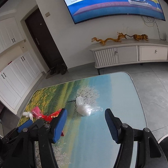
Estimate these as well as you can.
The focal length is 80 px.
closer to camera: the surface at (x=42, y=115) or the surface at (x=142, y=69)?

the surface at (x=42, y=115)

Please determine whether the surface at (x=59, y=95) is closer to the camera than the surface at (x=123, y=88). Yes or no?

no

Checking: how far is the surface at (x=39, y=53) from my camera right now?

~1978 mm

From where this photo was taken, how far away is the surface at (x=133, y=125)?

~148 mm

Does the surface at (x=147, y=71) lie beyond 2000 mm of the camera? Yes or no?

no

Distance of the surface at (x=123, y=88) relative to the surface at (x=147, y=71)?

~990 mm

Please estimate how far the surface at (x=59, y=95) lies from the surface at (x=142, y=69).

~1166 mm

